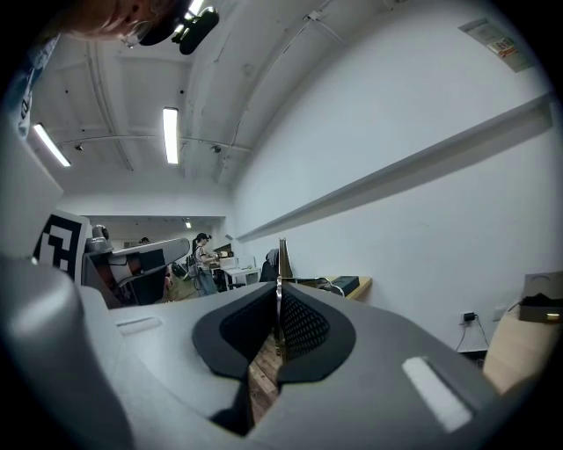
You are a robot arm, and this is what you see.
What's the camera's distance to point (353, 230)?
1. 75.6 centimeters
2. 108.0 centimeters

2. 108.0 centimeters

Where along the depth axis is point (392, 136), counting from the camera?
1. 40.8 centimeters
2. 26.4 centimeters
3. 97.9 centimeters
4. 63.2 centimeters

4. 63.2 centimeters

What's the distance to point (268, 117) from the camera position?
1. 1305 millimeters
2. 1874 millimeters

2. 1874 millimeters

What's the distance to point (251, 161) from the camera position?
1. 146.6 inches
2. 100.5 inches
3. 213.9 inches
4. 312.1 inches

2. 100.5 inches

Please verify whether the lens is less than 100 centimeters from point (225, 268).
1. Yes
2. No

2. No

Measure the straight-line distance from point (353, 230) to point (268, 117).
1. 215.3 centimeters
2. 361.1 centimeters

1. 215.3 centimeters

